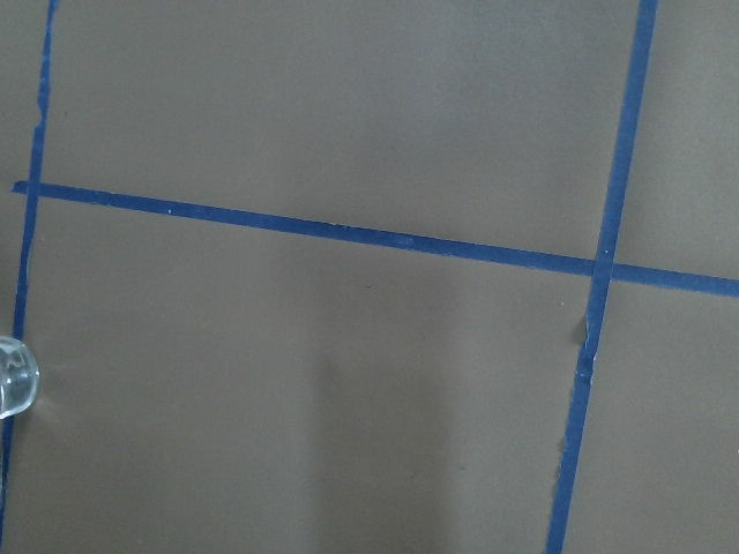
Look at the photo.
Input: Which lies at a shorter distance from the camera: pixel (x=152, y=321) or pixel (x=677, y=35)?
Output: Pixel (x=677, y=35)
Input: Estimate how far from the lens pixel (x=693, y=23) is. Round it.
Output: 31 cm
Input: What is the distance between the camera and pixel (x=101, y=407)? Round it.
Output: 39 cm
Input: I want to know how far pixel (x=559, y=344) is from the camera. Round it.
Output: 33 cm
